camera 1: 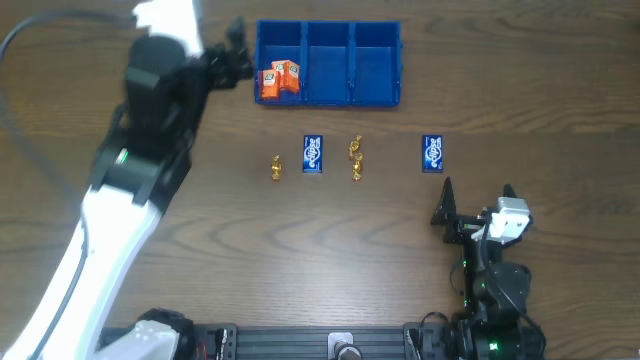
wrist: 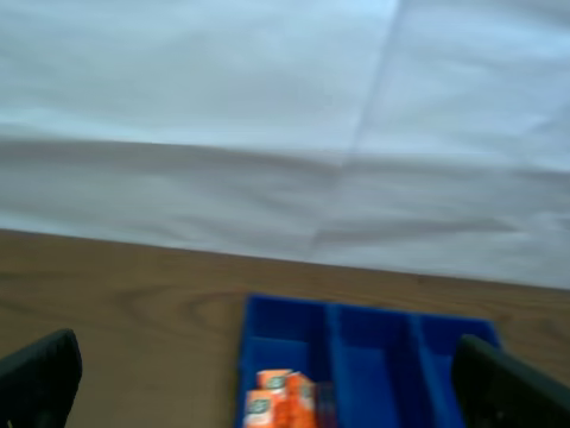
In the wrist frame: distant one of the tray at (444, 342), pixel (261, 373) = tray at (444, 342)
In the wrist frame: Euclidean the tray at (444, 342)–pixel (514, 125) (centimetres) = 27.5
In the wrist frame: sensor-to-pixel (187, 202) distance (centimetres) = 50.3
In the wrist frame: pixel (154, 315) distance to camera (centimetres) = 48.0
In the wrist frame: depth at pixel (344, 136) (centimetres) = 44.2
